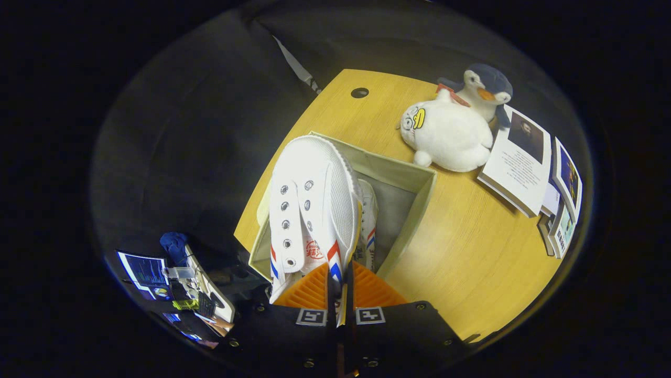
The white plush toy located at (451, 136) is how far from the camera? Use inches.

About 8.9 inches.

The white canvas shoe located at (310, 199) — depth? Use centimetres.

About 12.9 centimetres.

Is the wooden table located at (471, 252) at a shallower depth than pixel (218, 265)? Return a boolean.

True

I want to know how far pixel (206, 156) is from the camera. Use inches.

About 23.1 inches.

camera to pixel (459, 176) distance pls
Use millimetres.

About 297 millimetres.

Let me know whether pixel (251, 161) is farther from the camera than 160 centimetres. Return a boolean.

False

